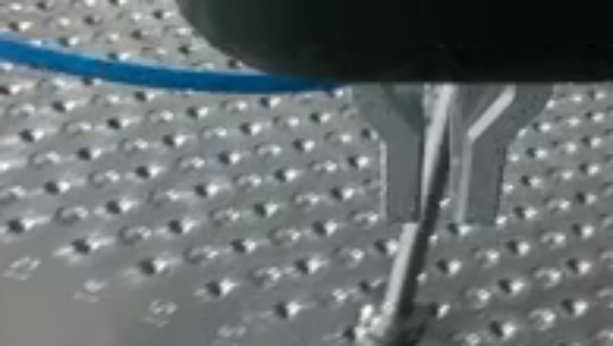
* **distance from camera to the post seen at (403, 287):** 26.1 cm.
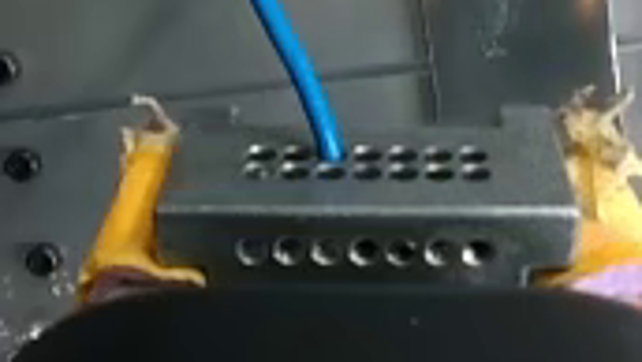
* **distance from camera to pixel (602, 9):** 31.3 cm.
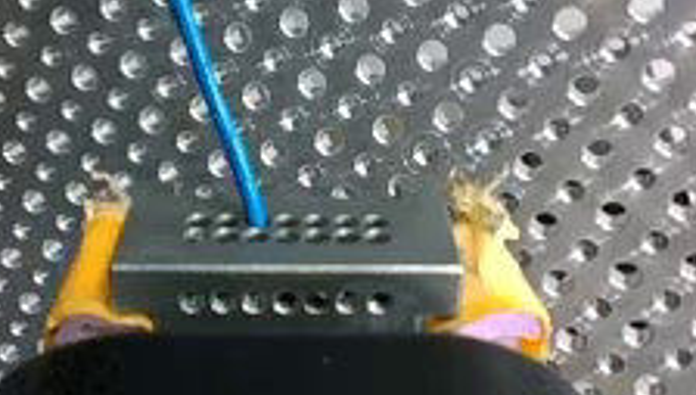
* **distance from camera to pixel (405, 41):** 28.5 cm.
